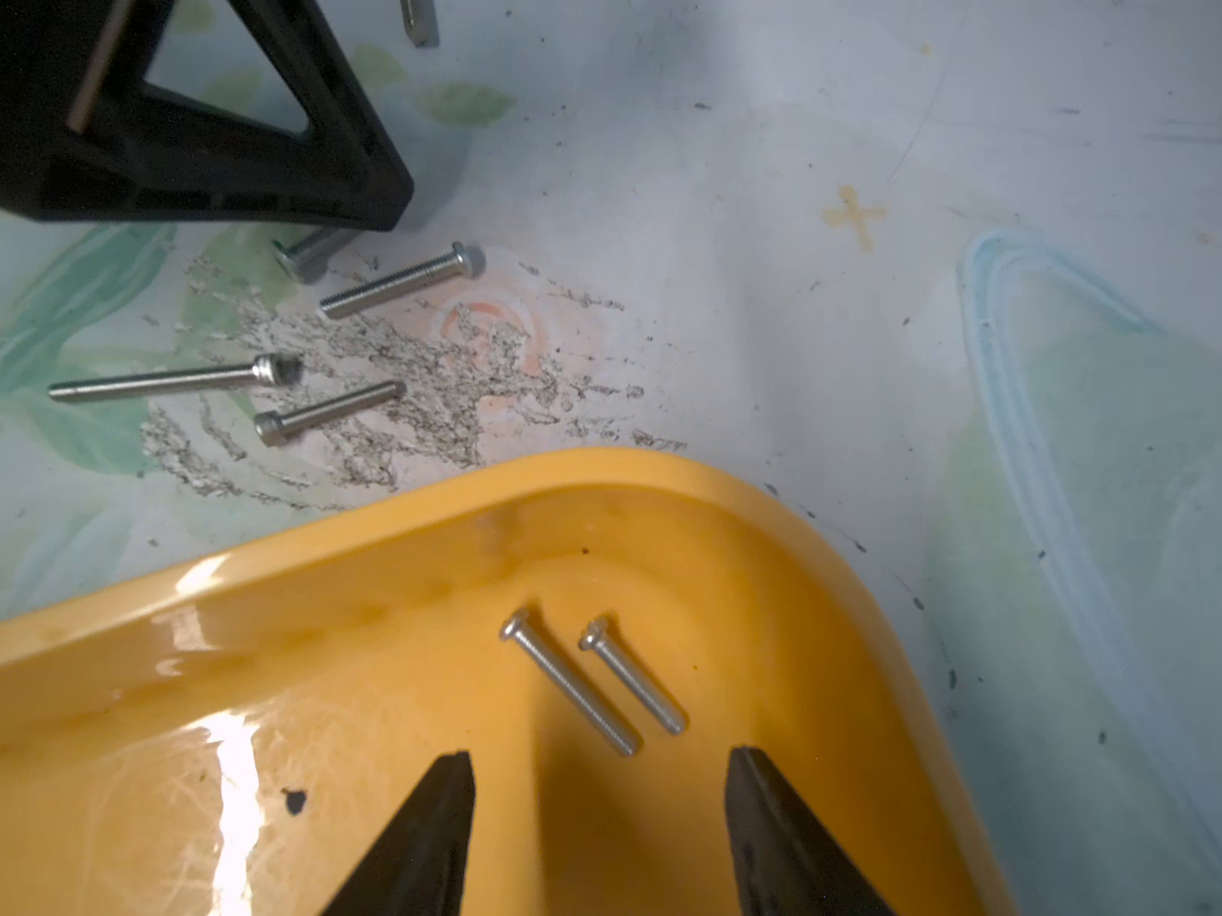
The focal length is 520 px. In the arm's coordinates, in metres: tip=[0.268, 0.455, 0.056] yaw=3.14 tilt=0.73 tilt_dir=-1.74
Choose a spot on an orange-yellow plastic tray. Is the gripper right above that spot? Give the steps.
Orange-yellow plastic tray: at (74, 756)
Spot straight below the gripper: (567, 730)
Error right in the image: about -0.113 m
Error up in the image: about -0.003 m
Image right, in the arm's axes = (cos(yaw), sin(yaw)) = (cos(3.14), sin(3.14)) = (-1.000, 0.002)
Image up, in the arm's axes = (-sin(yaw), cos(yaw)) = (-0.002, -1.000)
Move = error right * image right + error up * image up = -0.113 * (-1.000, 0.002) + (-0.003) * (-0.002, -1.000) = (0.113, 0.003) m
Goal = tip + move = (0.268, 0.455) + (0.113, 0.003) = (0.381, 0.458) m
Length of the move = sqrt(0.113^2 + 0.003^2) = 0.113 m
Lined up (within 0.02 m)? 0.113 >= 0.02, so no
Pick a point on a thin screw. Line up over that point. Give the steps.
Thin screw: at (519, 631)
Spot straight below the gripper: (567, 730)
Error right in the image: about -0.013 m
Error up in the image: about 0.023 m
Image right, in the arm's axes = (cos(yaw), sin(yaw)) = (cos(3.14), sin(3.14)) = (-1.000, 0.002)
Image up, in the arm's axes = (-sin(yaw), cos(yaw)) = (-0.002, -1.000)
Move = error right * image right + error up * image up = -0.013 * (-1.000, 0.002) + 0.023 * (-0.002, -1.000) = (0.013, -0.023) m
Goal = tip + move = (0.268, 0.455) + (0.013, -0.023) = (0.281, 0.432) m
Length of the move = sqrt(0.013^2 + (-0.023)^2) = 0.026 m
Already lined up (within 0.02 m)? 0.026 >= 0.02, so no
